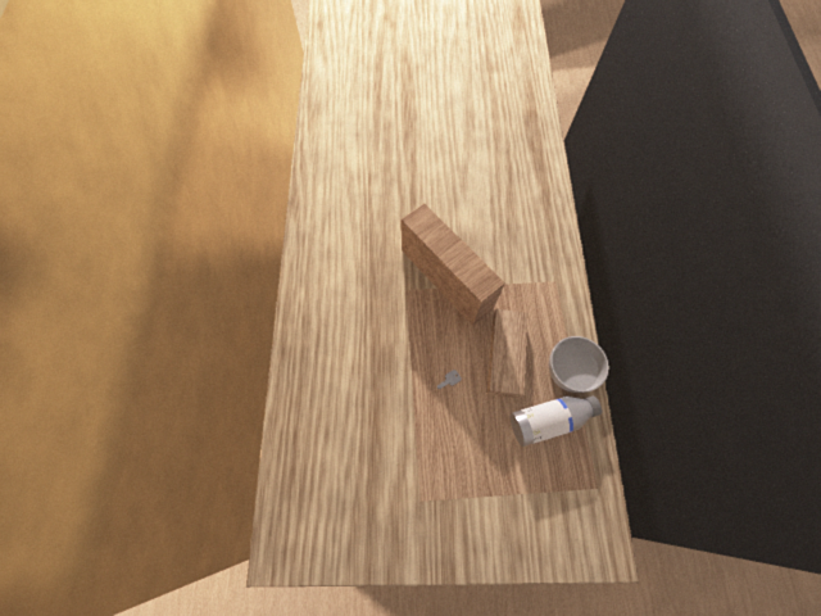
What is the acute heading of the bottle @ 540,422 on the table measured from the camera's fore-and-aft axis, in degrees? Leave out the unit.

73

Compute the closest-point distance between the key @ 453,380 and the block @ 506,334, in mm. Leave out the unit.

44

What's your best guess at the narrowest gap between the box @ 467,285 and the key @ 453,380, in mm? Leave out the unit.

84

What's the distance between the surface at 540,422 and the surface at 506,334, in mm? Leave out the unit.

150

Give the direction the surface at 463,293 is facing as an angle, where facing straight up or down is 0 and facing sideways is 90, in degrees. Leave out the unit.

89

